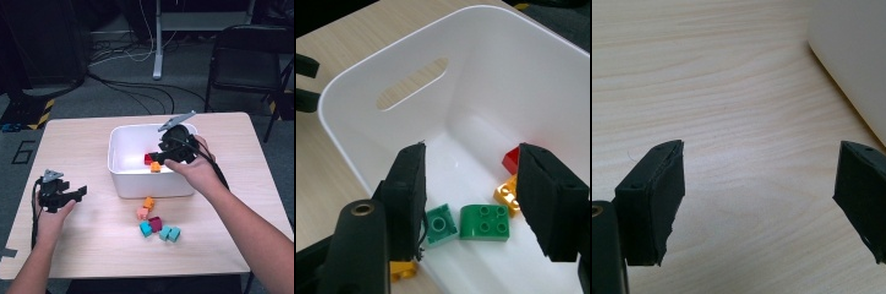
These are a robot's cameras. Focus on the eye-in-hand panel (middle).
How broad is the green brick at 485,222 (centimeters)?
approx. 4.6 cm
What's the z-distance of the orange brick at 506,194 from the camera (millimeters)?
approx. 272 mm
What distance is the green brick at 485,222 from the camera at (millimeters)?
approx. 256 mm
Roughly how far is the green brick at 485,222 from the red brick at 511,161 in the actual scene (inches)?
approx. 2.9 in
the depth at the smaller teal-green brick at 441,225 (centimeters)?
approx. 26.0 cm
